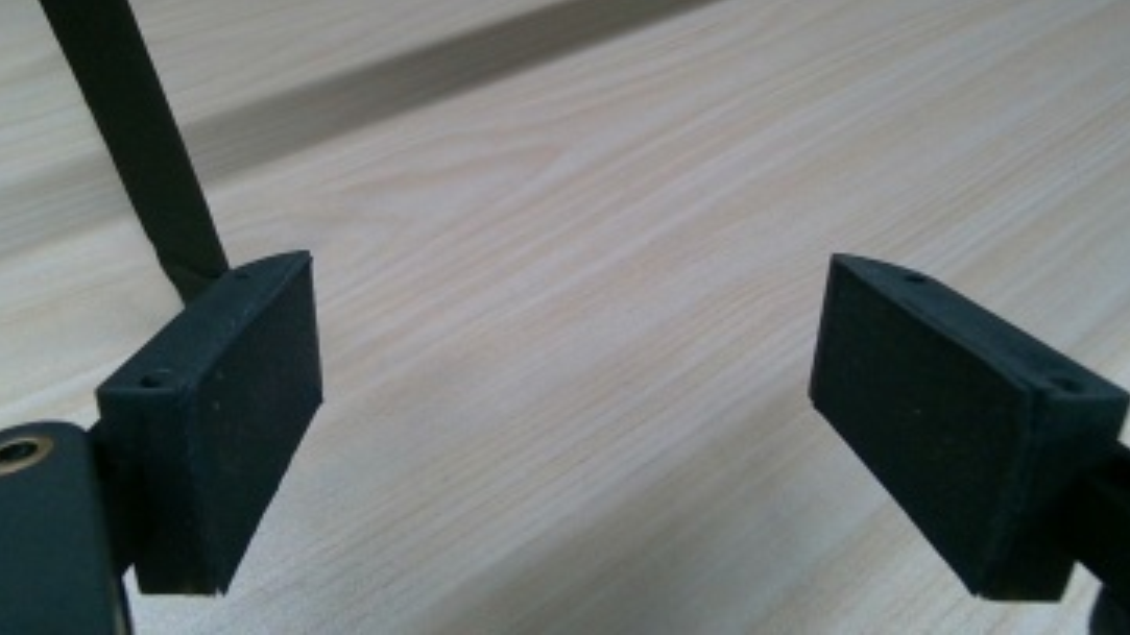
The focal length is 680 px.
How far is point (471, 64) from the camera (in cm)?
21.6
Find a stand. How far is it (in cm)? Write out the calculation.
Location: (120, 86)
Edges: (82, 94), (150, 62)
Span in pixels = √((150 - 82)² + (94 - 62)²) = 75 px
Real span ≈ 1.1 cm
Distance from the camera = focal length · real span / span in pixels = 680 · 1.1 / 75 = 10.0 cm
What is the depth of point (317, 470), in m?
0.12
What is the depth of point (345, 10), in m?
0.25
